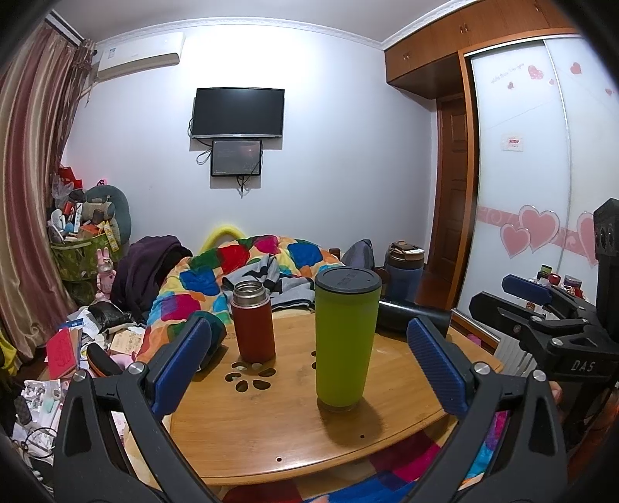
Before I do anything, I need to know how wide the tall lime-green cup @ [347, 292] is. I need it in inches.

2 inches

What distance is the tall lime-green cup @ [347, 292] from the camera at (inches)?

8 inches

